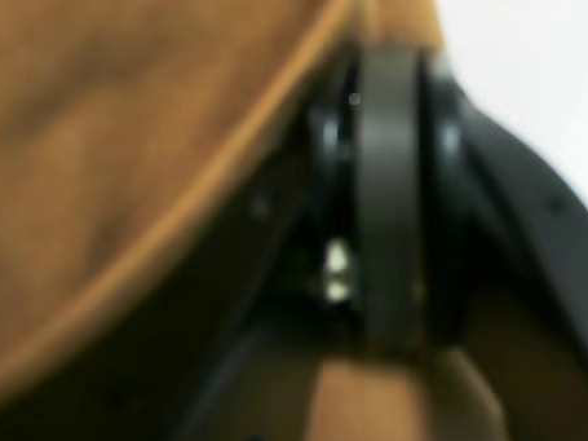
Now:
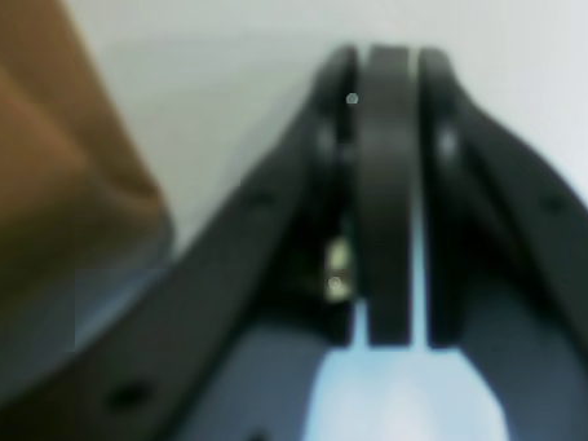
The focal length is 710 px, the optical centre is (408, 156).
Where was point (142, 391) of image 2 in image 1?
on the gripper
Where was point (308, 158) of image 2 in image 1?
on the gripper
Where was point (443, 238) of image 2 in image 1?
on the gripper
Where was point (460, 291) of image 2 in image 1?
on the gripper
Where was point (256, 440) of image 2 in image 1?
on the gripper
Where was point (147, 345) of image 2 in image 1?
on the gripper
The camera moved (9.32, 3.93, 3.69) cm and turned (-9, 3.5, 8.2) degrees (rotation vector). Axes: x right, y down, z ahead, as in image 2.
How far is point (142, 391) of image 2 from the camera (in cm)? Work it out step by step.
Same point in image 1: it moves with the camera, so can't triangulate
Estimated depth ≈ 5.9 cm
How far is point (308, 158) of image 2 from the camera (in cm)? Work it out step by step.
Same point in image 1: it moves with the camera, so can't triangulate
Estimated depth ≈ 9.1 cm
